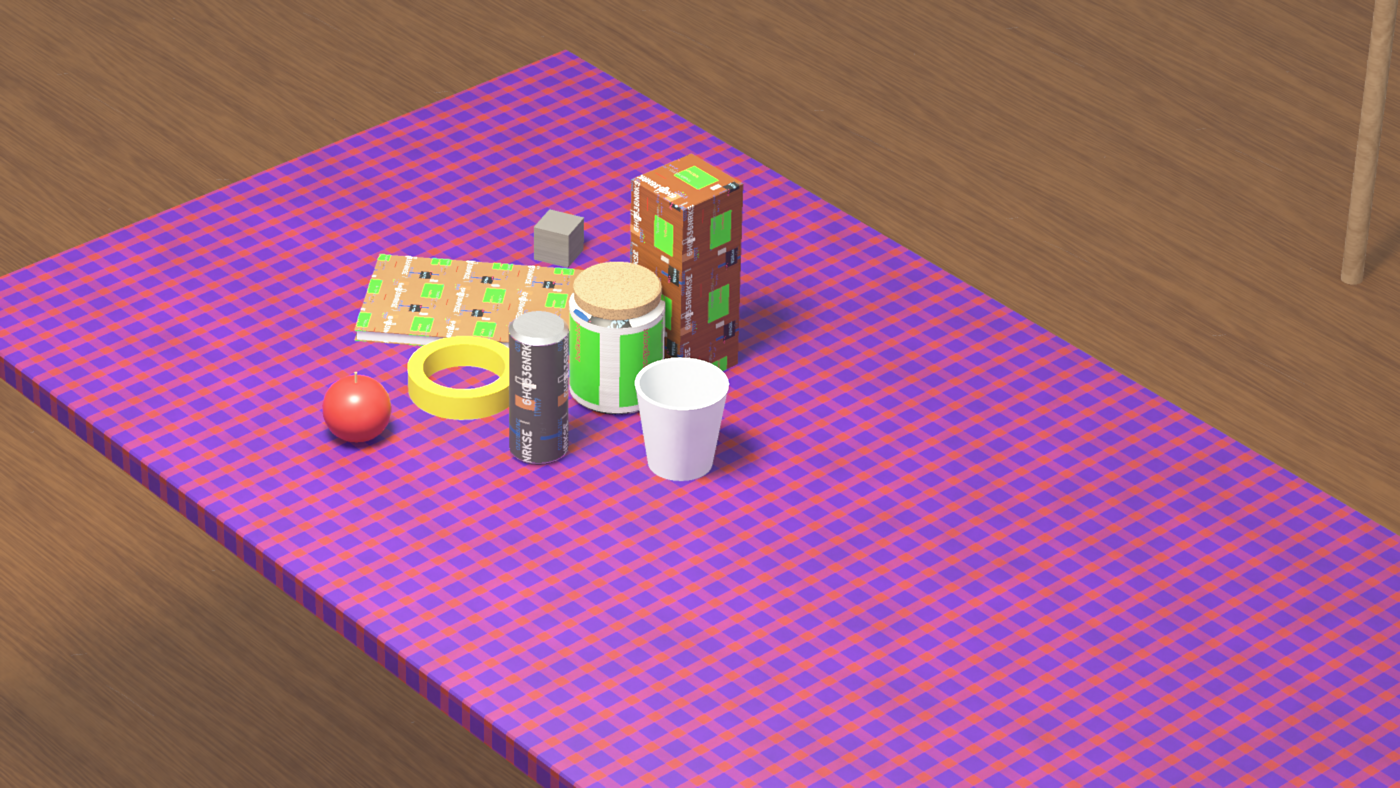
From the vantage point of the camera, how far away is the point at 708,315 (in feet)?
12.61

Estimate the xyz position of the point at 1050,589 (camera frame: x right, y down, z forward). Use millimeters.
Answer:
(301, 168, 3620)

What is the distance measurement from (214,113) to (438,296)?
5.955ft

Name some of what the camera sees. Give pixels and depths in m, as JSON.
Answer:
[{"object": "box", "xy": [692, 255], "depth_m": 3.790}]

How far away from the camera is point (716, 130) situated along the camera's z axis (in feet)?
18.71

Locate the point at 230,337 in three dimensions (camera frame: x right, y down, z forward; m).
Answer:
(-0.437, -0.053, 3.924)

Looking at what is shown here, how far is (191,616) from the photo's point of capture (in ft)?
15.63

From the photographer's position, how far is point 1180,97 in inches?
228.53

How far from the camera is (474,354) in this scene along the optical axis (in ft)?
12.74

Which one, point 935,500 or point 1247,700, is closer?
point 1247,700

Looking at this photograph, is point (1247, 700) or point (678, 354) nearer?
point (1247, 700)

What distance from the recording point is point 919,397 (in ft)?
12.68

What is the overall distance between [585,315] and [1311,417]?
63.55 inches

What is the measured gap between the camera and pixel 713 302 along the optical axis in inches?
151.16

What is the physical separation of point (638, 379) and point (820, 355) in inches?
10.10

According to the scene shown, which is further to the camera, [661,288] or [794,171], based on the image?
[794,171]

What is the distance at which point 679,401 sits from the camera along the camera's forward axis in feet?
12.37

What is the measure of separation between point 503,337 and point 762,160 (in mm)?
1767
